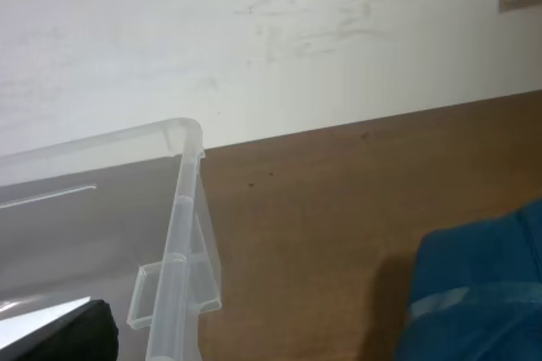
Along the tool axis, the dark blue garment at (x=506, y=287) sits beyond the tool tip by 0.106 metres.
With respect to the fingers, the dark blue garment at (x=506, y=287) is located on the right.
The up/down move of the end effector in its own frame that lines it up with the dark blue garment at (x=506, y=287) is 0.079 metres down.
